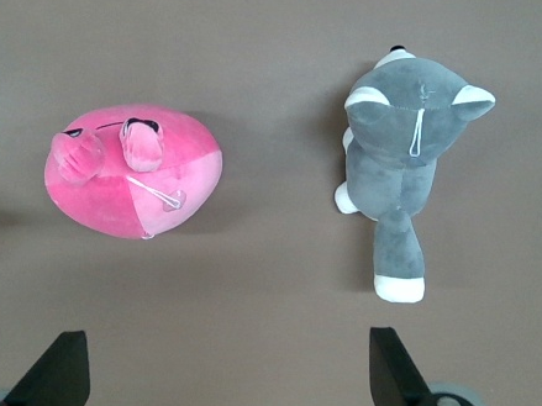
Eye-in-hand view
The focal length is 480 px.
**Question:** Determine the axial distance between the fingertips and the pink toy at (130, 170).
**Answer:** I'd say 28.8 cm.

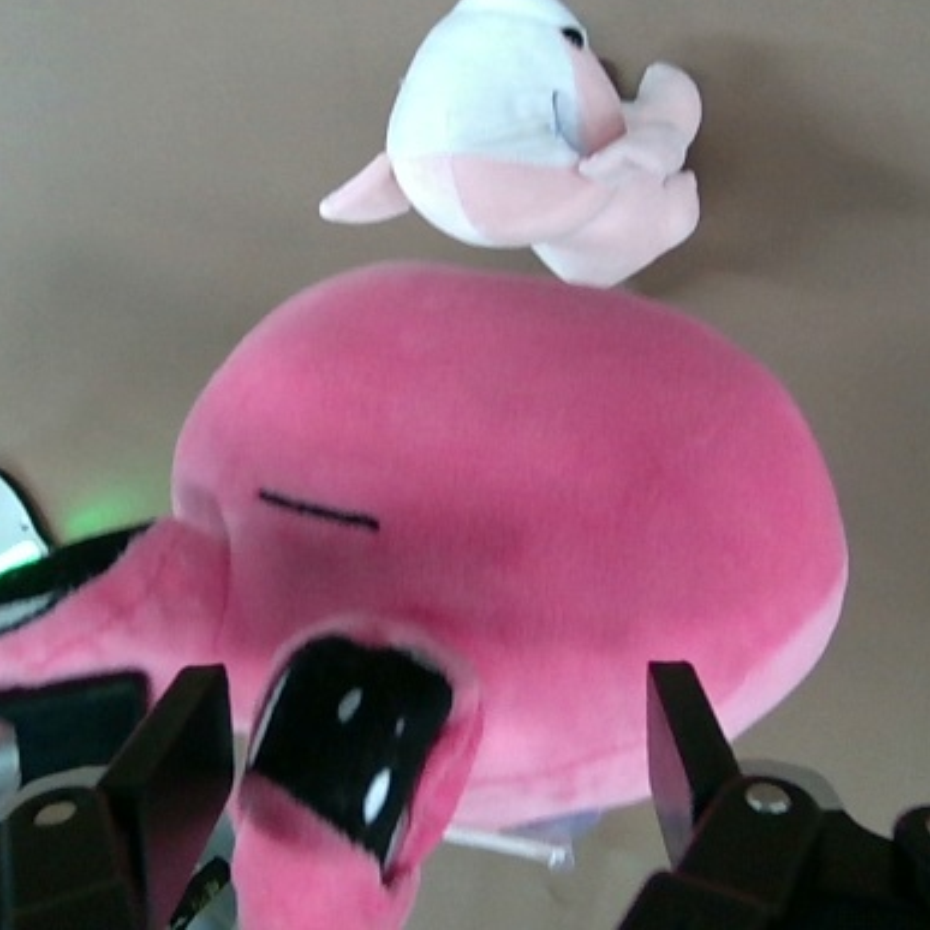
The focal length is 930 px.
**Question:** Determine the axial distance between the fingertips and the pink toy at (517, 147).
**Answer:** I'd say 22.1 cm.

